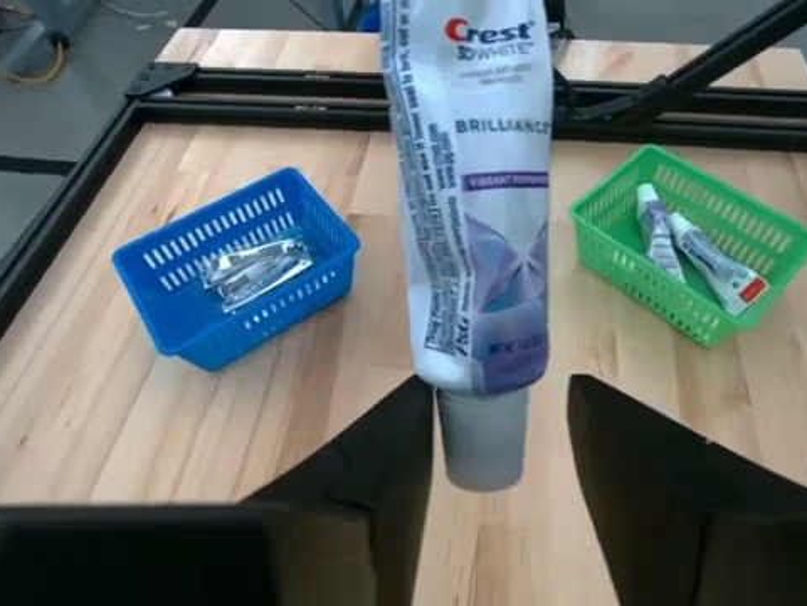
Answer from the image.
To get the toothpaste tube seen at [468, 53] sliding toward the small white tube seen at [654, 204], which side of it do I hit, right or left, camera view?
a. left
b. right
a. left
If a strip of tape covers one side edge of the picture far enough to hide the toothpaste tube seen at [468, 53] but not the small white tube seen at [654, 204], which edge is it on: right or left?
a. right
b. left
b. left
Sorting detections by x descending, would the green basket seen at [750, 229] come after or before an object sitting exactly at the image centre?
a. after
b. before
b. before
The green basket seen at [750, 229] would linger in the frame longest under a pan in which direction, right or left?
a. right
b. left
a. right
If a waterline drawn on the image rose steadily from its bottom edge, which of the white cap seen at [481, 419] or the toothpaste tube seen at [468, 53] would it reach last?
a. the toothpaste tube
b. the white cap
a. the toothpaste tube
